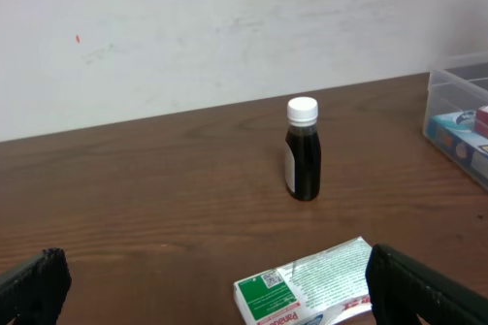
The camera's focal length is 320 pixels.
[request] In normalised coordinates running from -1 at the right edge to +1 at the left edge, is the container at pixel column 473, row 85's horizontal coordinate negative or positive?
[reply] negative
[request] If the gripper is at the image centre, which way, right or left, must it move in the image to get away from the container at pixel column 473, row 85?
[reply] left
